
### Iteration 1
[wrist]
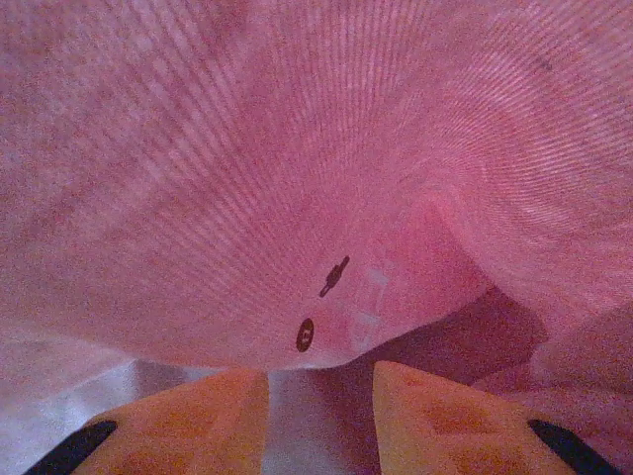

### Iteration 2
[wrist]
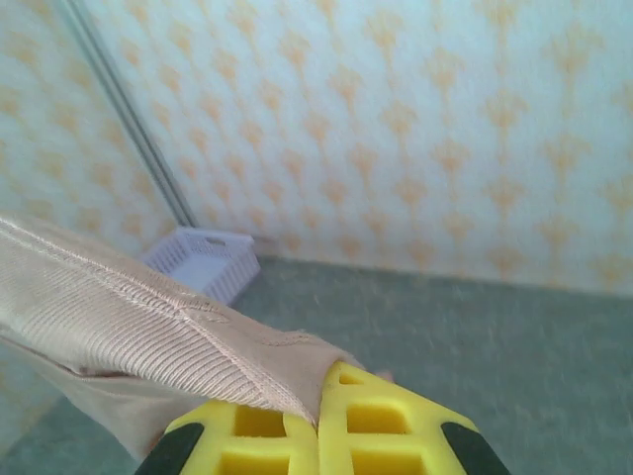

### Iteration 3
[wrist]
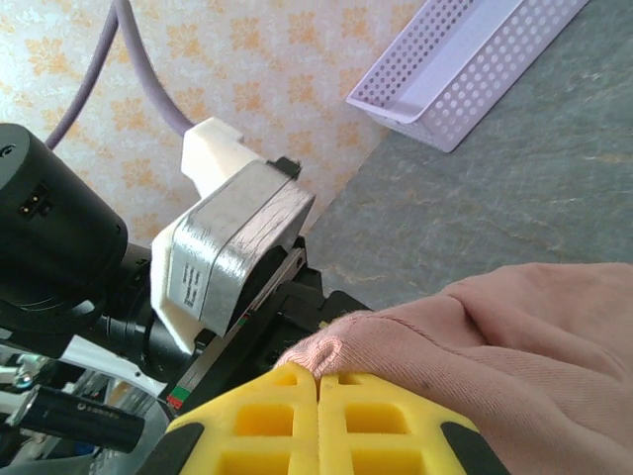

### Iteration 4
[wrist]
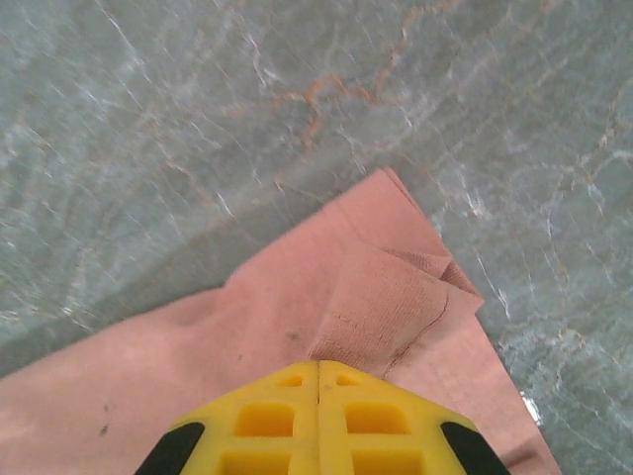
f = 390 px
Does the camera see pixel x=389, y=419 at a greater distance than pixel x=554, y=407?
no
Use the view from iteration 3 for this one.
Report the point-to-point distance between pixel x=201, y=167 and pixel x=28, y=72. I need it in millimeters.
536 millimeters
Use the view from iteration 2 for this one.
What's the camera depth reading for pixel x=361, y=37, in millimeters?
522 millimeters
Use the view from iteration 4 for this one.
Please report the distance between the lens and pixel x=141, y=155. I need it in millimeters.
172 millimeters
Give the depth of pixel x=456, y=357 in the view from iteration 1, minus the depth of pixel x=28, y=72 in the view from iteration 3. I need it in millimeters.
-345 millimeters
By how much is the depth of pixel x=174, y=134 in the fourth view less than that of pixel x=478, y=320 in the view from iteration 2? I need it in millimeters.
415 millimeters
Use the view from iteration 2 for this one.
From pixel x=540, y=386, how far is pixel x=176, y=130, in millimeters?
777 millimeters
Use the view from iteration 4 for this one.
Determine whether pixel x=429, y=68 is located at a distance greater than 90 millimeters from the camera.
yes
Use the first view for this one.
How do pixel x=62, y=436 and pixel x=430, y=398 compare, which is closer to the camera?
pixel x=430, y=398
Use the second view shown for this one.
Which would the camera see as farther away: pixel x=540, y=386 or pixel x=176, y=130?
pixel x=176, y=130
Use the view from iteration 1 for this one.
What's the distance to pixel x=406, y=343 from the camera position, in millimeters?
159 millimeters
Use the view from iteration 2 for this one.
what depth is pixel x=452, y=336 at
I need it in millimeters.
572 millimeters
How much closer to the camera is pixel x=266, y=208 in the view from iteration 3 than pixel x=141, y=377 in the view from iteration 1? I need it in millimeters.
34 millimeters
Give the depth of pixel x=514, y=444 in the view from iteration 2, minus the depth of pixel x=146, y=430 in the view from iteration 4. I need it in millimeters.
260 millimeters
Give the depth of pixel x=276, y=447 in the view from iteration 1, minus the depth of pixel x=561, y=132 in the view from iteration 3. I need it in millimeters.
-275 millimeters
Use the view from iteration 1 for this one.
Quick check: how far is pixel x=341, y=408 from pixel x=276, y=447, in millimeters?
28 millimeters
